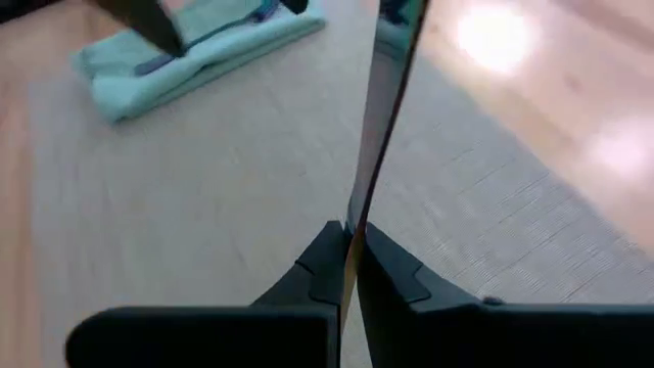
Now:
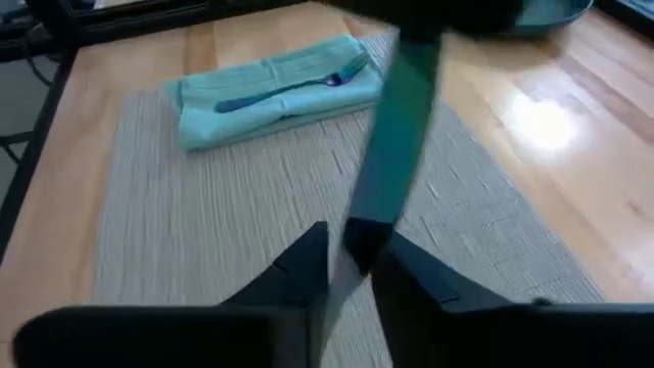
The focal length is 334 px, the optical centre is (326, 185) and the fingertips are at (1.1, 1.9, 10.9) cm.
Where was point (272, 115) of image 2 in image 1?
[191, 67]
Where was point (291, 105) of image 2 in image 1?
[210, 53]
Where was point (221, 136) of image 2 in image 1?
[144, 100]
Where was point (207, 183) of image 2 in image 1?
[142, 152]
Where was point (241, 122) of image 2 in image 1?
[161, 81]
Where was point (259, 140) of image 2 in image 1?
[187, 96]
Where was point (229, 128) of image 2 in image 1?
[151, 90]
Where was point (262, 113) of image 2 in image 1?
[180, 68]
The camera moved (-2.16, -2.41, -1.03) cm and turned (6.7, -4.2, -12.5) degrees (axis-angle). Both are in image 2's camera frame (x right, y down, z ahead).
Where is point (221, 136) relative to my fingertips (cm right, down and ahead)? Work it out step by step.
Match in image 1: (144, 100)
Lens distortion: small
Without the rotation = (144, 100) rotated by (-6.7, 4.2, 12.5) degrees = (196, 110)
Disparity in y = 110 − 136 = -26 px
Pixels from centre = 110 − 185 = -75 px
Depth = (focal length × move down − pixels from centre × move ahead) / disparity = (334 × (-2.41) − (-75) × (-1.03)) / (-26) = (-804.94 − 77.25) / (-26) = -882.19 / (-26) = 33.9 cm
Right of the camera = (x − centre x) × depth / focal length = (221 − 326) × 33.9 / 334 = -10.7 cm
Down from the camera = (y − centre y) × depth / focal length = (136 − 185) × 33.9 / 334 = -5.0 cm
Offset = (right, down, depth) − fingertips = (-10.7, -5.0, 33.9) − (1.1, 1.9, 10.9) = (-11.8, -6.9, 23.0) cm
If I closed now, would that point be between the fingertips? no
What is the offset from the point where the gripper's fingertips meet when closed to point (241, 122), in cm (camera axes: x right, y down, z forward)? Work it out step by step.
Match in image 1: (161, 81)
Lens distortion: small
Without the rotation = (161, 81) rotated by (-6.7, 4.2, 12.5) degrees = (216, 96)
Disparity in y = 96 − 122 = -26 px
Pixels from centre = 96 − 185 = -89 px
Depth = (focal length × move down − pixels from centre × move ahead) / disparity = (334 × (-2.41) − (-89) × (-1.03)) / (-26) = (-804.94 − 91.67) / (-26) = -896.61 / (-26) = 34.5 cm
Right of the camera = (x − centre x) × depth / focal length = (241 − 326) × 34.5 / 334 = -8.8 cm
Down from the camera = (y − centre y) × depth / focal length = (122 − 185) × 34.5 / 334 = -6.5 cm
Offset = (right, down, depth) − fingertips = (-8.8, -6.5, 34.5) − (1.1, 1.9, 10.9) = (-9.9, -8.4, 23.6) cm
If I closed now, would that point be between the fingertips? no
